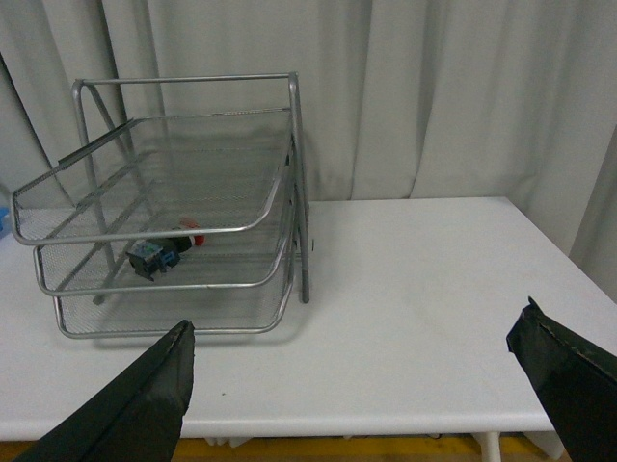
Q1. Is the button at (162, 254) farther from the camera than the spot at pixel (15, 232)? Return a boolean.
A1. True

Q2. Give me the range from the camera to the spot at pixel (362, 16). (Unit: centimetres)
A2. That's 56.1 cm.

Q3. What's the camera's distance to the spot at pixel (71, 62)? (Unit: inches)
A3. It's roughly 23.4 in from the lens.

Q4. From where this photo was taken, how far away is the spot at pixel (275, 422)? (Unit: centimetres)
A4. 35.9 cm from the camera.

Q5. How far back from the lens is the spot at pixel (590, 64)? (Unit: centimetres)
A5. Maybe 57.8 cm.

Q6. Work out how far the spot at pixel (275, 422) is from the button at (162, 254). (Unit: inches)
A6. approx 11.5 in

